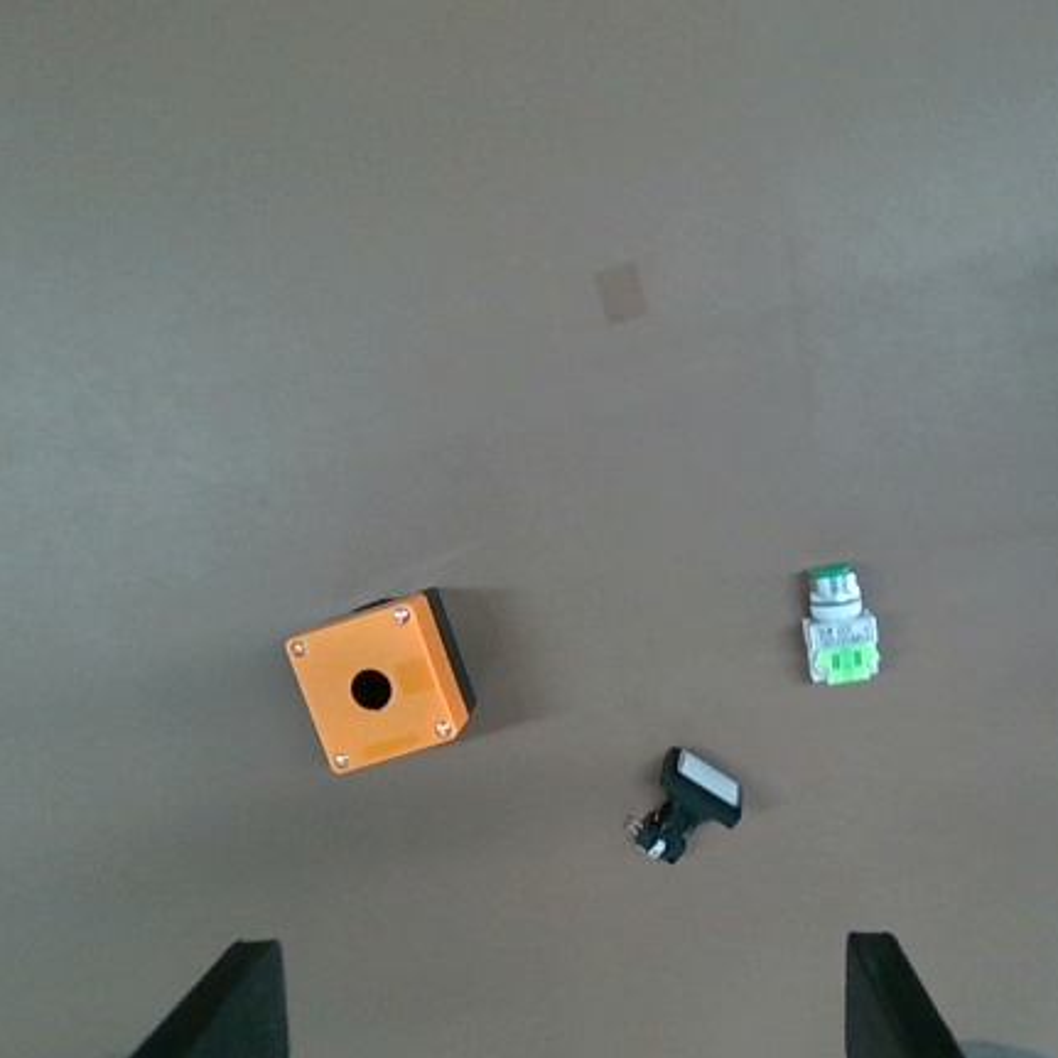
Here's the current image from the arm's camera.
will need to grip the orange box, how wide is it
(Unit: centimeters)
I'd put it at 8.4 cm.
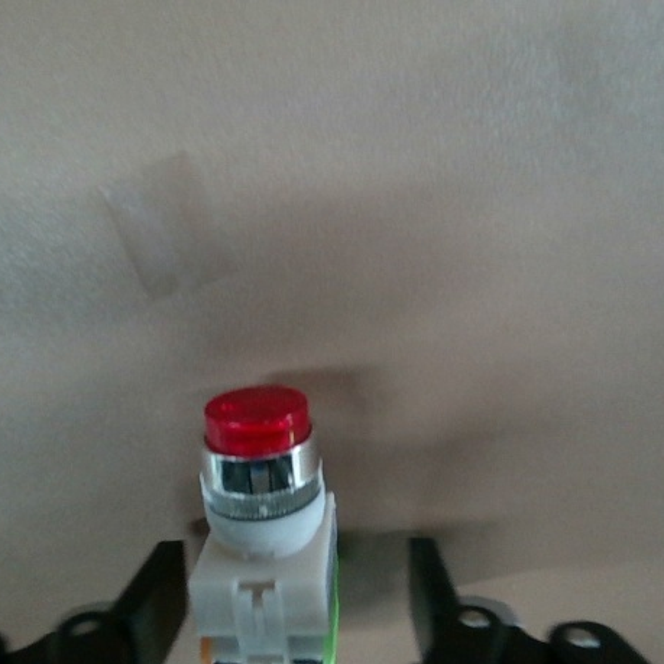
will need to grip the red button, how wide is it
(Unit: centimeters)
I'd put it at 2.2 cm.
